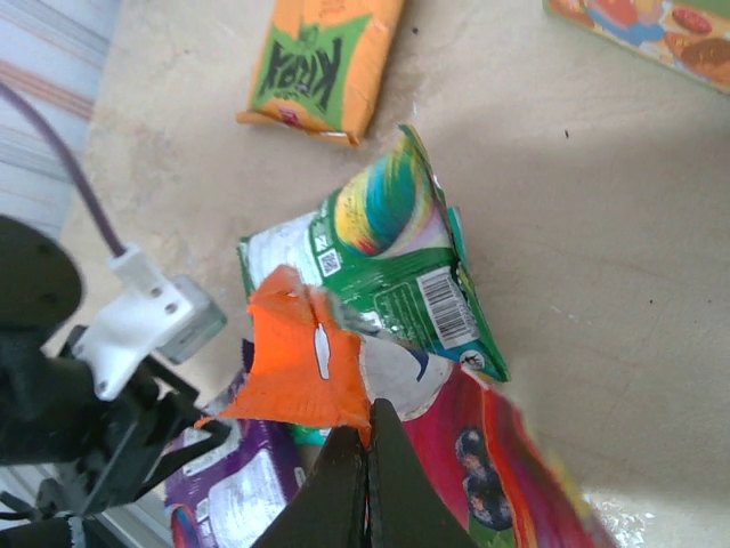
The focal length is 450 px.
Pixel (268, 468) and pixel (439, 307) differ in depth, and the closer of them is pixel (439, 307).
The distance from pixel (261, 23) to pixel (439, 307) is 0.38 meters.
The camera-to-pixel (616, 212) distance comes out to 0.22 meters.
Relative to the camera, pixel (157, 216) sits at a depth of 0.49 meters.
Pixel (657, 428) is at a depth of 0.20 meters.
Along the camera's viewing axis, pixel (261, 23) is 0.44 meters out.
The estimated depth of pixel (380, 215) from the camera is 0.23 meters.
